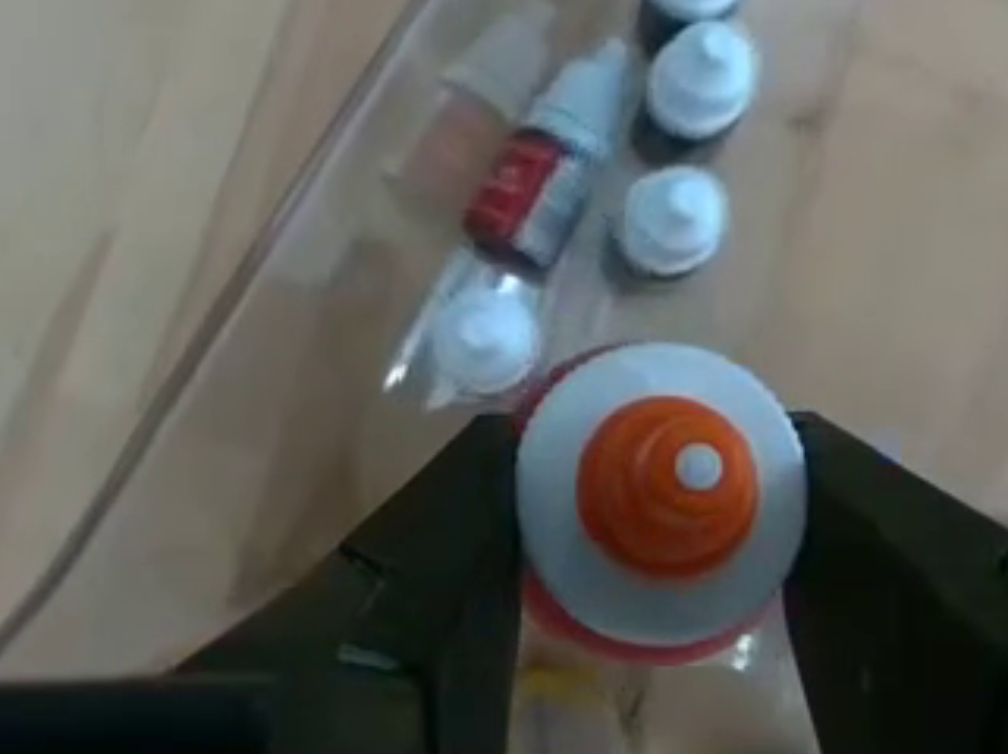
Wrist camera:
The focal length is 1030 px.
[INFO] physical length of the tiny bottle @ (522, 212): 48 millimetres
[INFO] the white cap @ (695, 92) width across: 18 millimetres
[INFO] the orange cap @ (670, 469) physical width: 15 millimetres
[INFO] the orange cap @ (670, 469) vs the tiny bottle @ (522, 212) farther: the tiny bottle
